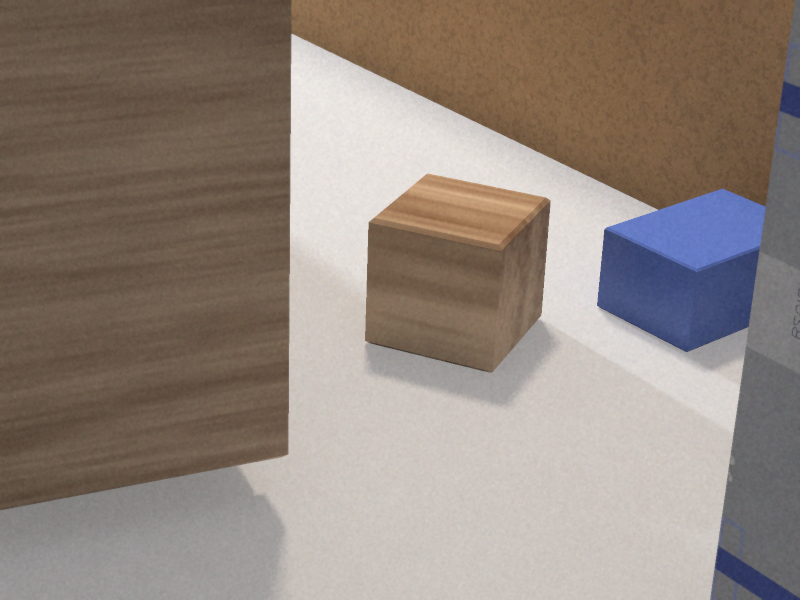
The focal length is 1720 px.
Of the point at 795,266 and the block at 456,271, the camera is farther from the block at 456,271.
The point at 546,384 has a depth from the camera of 37.1 centimetres.
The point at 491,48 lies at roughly 50.0 centimetres from the camera.
